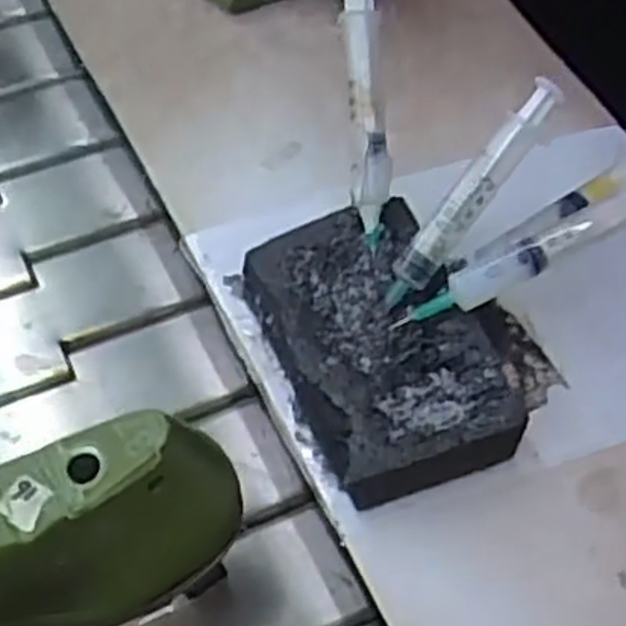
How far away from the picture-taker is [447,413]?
379 mm

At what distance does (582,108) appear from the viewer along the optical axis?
1.751 feet

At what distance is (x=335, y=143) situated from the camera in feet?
1.64

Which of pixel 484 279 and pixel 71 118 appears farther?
pixel 71 118

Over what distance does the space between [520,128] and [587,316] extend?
10.4 centimetres

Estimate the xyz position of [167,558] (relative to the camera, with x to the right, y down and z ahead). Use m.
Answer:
(-0.053, 0.090, 0.335)

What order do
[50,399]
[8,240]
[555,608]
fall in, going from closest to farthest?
[555,608], [50,399], [8,240]

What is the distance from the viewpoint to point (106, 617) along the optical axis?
13.01 inches

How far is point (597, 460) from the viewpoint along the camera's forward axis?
1.328 ft

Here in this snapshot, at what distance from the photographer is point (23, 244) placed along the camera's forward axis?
523 millimetres

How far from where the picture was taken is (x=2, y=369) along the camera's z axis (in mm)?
474

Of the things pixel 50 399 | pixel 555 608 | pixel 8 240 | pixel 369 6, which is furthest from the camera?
pixel 8 240

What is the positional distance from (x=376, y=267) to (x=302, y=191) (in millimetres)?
83

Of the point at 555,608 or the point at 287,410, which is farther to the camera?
the point at 287,410

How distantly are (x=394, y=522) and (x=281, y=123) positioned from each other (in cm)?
22.9

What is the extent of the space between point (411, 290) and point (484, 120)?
0.17 m

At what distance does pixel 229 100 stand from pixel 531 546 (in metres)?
0.28

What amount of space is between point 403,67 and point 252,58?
0.09m

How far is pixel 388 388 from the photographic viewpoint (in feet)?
1.25

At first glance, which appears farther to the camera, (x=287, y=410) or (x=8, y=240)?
(x=8, y=240)

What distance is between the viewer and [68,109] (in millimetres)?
580

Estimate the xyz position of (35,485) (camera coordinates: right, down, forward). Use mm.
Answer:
(-90, 56, 300)

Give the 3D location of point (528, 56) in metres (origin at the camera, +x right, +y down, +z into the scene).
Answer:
(0.126, -0.149, 0.558)
